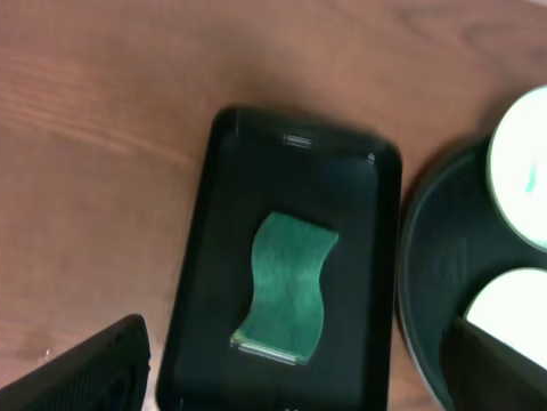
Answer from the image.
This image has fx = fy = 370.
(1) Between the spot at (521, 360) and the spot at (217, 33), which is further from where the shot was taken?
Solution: the spot at (217, 33)
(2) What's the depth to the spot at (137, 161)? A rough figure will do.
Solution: 36 centimeters
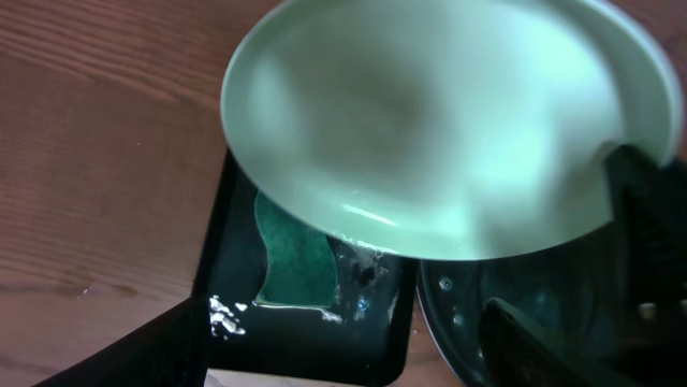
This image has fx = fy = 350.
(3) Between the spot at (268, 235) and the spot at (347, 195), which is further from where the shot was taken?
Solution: the spot at (268, 235)
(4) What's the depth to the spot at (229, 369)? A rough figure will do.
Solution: 30 centimeters
